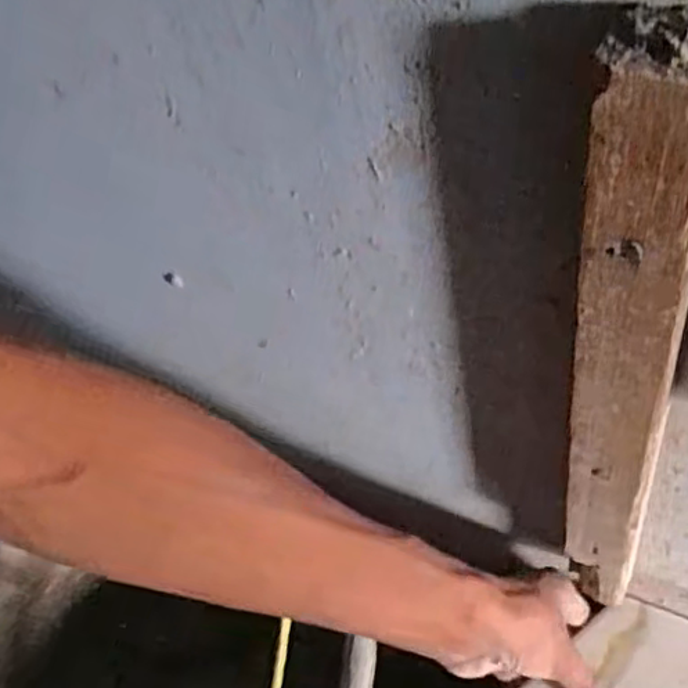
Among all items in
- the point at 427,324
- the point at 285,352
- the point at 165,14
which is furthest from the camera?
the point at 285,352

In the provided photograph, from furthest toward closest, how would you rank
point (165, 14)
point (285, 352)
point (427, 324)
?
1. point (285, 352)
2. point (427, 324)
3. point (165, 14)

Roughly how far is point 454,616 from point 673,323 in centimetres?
20.7

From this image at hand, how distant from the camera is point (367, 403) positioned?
0.455m

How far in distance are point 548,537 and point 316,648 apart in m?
0.233

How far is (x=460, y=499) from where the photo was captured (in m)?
0.498

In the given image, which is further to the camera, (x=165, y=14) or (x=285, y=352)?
(x=285, y=352)

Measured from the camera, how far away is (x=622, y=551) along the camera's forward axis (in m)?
0.401

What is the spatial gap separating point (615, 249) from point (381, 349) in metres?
0.179

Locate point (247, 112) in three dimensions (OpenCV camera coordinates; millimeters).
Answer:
(-33, -87, 324)

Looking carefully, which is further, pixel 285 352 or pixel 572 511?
pixel 285 352

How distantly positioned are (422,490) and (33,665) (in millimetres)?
319

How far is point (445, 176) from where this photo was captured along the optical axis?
0.293 m

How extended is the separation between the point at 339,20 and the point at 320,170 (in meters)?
0.072

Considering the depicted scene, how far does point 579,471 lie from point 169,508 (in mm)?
176

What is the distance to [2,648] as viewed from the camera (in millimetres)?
612

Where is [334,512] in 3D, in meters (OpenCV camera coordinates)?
(-0.001, 0.078, 0.381)

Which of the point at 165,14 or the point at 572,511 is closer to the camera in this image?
the point at 165,14

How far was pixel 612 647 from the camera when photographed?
47.1cm

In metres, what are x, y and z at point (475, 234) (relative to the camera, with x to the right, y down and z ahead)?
(0.052, -0.042, 0.307)

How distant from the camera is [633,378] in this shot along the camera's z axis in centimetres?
28.8

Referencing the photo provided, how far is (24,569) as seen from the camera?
2.026ft

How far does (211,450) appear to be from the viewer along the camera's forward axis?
13.70 inches
